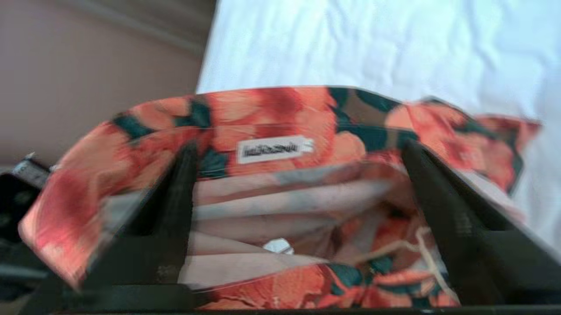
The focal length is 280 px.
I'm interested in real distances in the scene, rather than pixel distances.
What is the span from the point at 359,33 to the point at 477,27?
18.3cm

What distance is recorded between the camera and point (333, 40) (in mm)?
549

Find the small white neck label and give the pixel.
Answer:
(275, 148)

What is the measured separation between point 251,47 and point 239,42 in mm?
52

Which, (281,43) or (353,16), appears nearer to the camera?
(353,16)

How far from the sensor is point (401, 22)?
0.465m

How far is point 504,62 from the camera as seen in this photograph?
0.367m

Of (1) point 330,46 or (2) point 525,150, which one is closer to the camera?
(2) point 525,150

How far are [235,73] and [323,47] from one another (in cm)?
25.3

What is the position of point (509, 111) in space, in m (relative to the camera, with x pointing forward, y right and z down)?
(0.355, 0.289, -0.057)

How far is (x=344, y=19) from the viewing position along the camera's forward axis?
53.8 cm

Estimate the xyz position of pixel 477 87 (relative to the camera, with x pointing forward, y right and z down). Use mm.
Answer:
(383, 268, -94)

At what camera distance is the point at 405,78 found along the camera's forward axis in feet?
1.474

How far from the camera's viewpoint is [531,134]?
0.335 metres

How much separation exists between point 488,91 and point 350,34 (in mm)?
253

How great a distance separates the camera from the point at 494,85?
1.217 feet

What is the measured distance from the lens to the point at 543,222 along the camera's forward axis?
0.324 metres

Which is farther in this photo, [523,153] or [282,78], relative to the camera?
[282,78]
